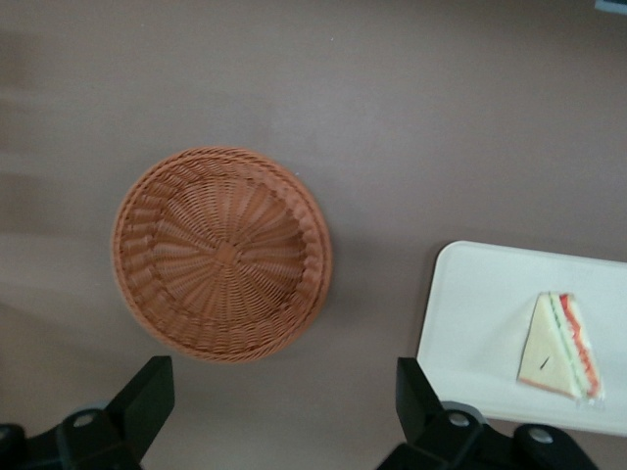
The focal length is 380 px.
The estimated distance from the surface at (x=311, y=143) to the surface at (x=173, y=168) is 18.4 cm.
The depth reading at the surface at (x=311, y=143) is 52.3 cm.
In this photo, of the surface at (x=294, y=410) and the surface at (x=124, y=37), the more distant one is the surface at (x=294, y=410).
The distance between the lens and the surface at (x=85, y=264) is 56.2 cm.
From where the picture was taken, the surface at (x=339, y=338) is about 57.3 cm away.
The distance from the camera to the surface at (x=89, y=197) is 54.4 cm.
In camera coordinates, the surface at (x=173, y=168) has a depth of 48.4 cm.
